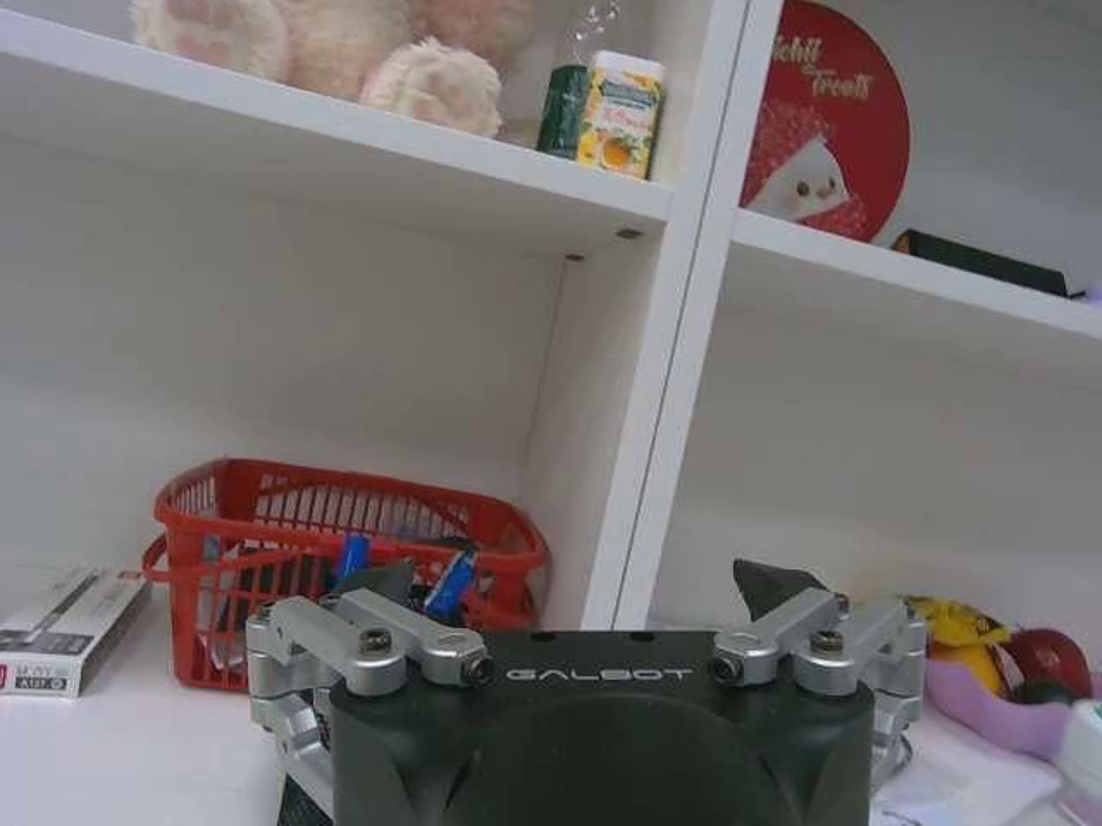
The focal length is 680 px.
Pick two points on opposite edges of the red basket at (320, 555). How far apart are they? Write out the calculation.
Actual size ≈ 26.1 cm
Edge pixels: (171, 589), (519, 512)
Size in the image = √((519 − 171)² + (589 − 512)²) = 356 px
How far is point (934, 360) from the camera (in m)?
0.675
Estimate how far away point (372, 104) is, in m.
0.367
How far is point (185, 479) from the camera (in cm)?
45.5
